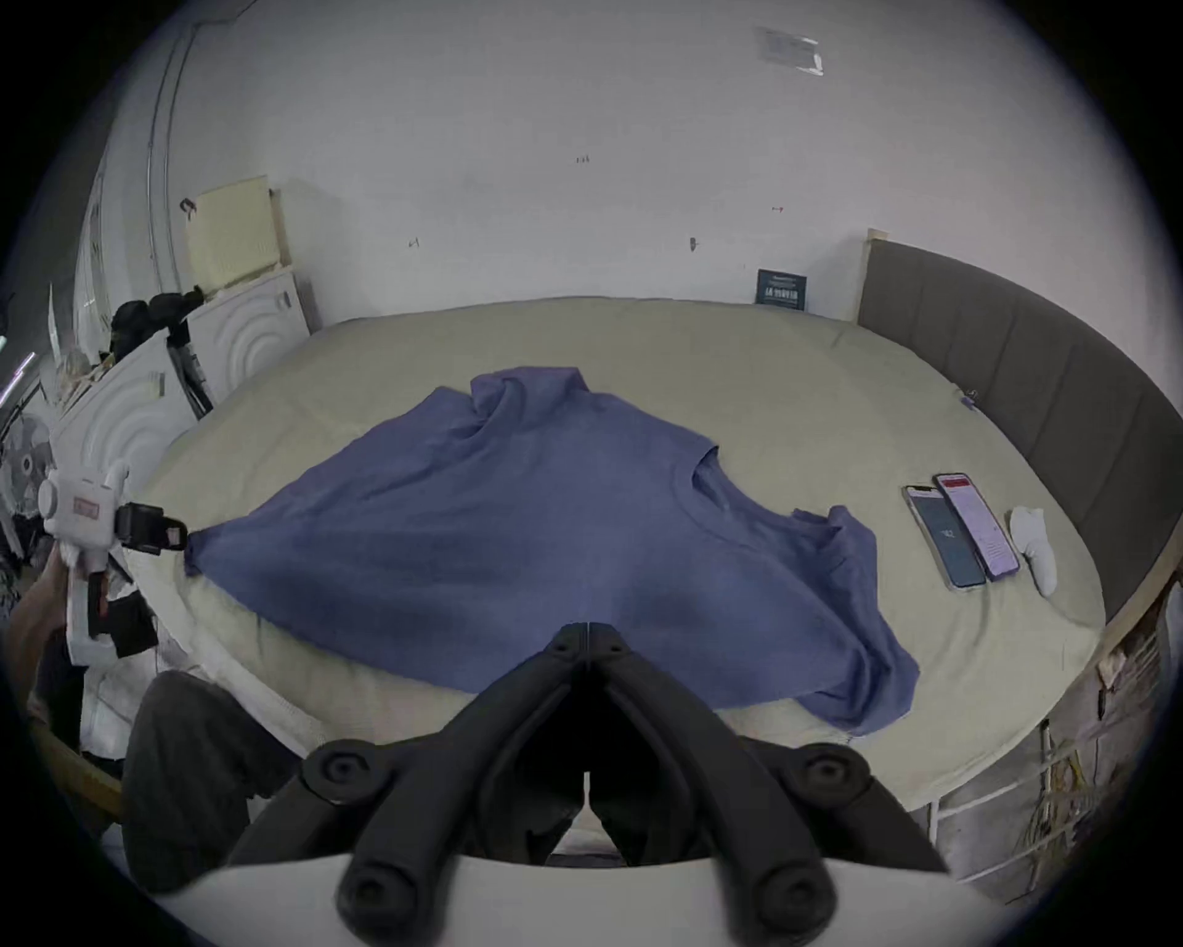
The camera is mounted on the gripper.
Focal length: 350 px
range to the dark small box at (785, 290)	94.9 centimetres
